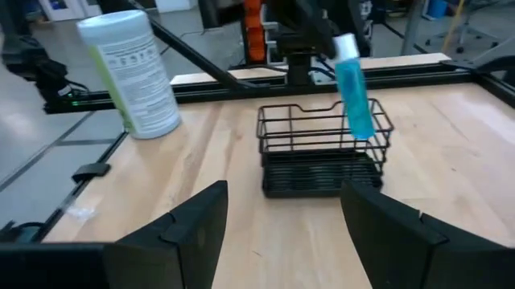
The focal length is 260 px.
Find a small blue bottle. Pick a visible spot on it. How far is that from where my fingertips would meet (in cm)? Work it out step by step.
Where the fingertips would meet: pixel (284, 189), depth ≈ 10.9 cm
Small blue bottle: pixel (348, 67), depth ≈ 21.4 cm
Ahead = object depth - fingertip depth = 21.4 - 10.9 = 10.5 cm
Right of the fingertips ≈ 6.3 cm
Down from the fingertips ≈ -8.3 cm
Total distance = sqrt(ahead^2 + right^2 + down^2) = sqrt(10.5^2 + 6.3^2 + (-8.3)^2) = 14.8 cm
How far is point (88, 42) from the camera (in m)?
0.40
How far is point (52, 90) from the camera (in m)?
0.61
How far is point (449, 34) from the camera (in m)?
2.90
